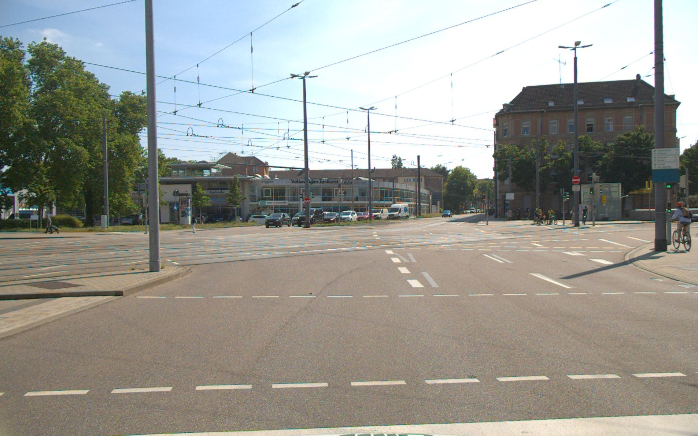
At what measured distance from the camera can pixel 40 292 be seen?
1091 cm

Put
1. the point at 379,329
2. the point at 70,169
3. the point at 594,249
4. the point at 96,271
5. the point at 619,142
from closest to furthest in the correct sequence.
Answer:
the point at 379,329, the point at 96,271, the point at 594,249, the point at 70,169, the point at 619,142

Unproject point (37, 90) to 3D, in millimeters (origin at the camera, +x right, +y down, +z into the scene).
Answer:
(-36884, -14416, 70467)

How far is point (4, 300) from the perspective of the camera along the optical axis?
34.7 feet

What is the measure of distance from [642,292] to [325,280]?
22.2 feet

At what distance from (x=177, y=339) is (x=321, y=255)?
13.2 m

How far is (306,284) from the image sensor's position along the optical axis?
42.9 ft

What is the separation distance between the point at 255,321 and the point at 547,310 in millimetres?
4692

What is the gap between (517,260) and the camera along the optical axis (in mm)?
19284

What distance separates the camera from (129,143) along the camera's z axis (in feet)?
233

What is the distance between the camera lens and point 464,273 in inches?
604

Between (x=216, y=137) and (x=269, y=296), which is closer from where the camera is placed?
(x=269, y=296)

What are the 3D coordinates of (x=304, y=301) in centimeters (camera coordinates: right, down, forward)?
(-78, 141, 1041)

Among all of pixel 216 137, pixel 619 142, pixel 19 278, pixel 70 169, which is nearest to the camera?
pixel 19 278

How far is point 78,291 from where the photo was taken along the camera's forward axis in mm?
10939

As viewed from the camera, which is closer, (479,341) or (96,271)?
(479,341)

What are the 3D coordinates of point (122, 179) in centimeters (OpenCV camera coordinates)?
(-2695, -438, 7074)

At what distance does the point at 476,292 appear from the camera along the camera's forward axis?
38.7 feet

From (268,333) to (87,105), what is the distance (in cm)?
7015

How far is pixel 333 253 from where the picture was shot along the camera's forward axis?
21.7 meters

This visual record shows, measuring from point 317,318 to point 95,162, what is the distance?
2517 inches

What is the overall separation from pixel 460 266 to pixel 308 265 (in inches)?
175

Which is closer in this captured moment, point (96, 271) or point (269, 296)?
point (269, 296)
